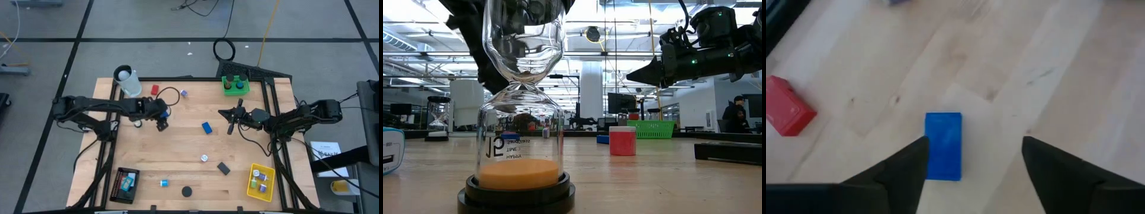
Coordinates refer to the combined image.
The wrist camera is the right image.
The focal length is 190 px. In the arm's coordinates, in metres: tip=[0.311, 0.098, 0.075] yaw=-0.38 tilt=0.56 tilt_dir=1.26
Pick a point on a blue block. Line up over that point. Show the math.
Blue block: pixel (942, 146)
Spot straight below the gripper: (971, 145)
Error right in the image ≈ -0.026 m
Error up in the image ≈ -0.001 m
Image right, in the arm's axes = (cos(yaw), sin(yaw)) = (cos(-0.38), sin(-0.38)) = (0.929, -0.371)
Image up, in the arm's axes = (-sin(yaw), cos(yaw)) = (0.371, 0.929)
Move = error right × image right + error up × image up = -0.026 × (0.929, -0.371) + (-0.001) × (0.371, 0.929) = (-0.025, 0.009) m
Goal = tip + move = (0.311, 0.098) + (-0.025, 0.009) = (0.286, 0.107) m
Distance to move = √((-0.025)² + 0.009²) = 0.027 m
Already lined up (within 0.02 m)? 0.027 ≥ 0.02, so no
